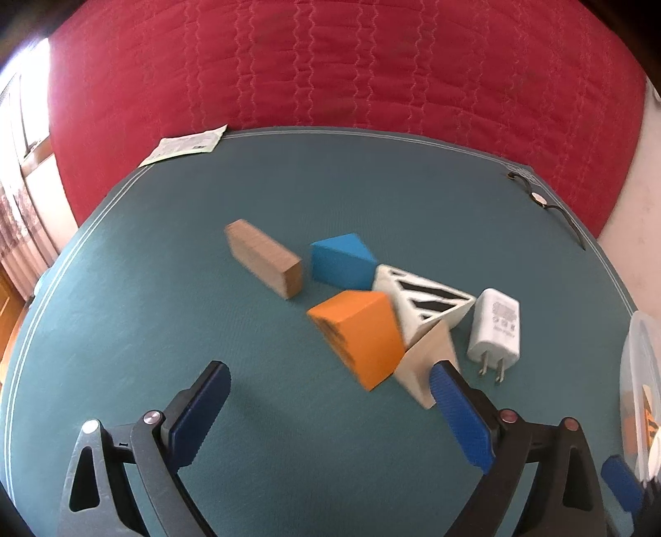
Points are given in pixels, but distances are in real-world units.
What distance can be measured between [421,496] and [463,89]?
549mm

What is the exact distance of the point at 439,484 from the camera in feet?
0.295

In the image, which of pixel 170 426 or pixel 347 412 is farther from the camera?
pixel 347 412

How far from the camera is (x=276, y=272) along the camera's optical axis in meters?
0.139

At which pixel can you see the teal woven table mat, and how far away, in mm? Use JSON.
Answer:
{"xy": [145, 331], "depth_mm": 135}

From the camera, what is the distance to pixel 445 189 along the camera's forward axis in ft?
0.860

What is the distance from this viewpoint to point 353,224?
0.679 ft

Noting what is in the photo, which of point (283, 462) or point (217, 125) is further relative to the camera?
point (217, 125)

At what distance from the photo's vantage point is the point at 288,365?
130 millimetres

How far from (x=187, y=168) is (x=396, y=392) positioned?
14.07 inches

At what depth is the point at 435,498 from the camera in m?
0.085

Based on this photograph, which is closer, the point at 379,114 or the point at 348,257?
the point at 348,257

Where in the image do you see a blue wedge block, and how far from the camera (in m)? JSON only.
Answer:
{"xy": [343, 260], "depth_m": 0.145}

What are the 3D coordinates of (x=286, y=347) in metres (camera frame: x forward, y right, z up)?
(0.137, -0.025, -0.032)

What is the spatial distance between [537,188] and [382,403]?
1.549ft

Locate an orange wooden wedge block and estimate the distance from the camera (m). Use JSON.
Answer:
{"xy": [362, 333], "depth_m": 0.120}

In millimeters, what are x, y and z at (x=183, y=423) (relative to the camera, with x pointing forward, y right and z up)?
(65, -49, -44)

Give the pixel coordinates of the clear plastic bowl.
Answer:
(638, 372)

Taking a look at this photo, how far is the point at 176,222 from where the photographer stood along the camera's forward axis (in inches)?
8.07

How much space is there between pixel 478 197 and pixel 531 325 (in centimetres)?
18.2

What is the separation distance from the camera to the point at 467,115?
346 millimetres

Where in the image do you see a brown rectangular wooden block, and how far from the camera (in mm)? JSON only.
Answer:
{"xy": [265, 258], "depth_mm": 139}

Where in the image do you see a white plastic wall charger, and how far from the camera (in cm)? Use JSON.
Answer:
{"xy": [496, 326], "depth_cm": 12.3}
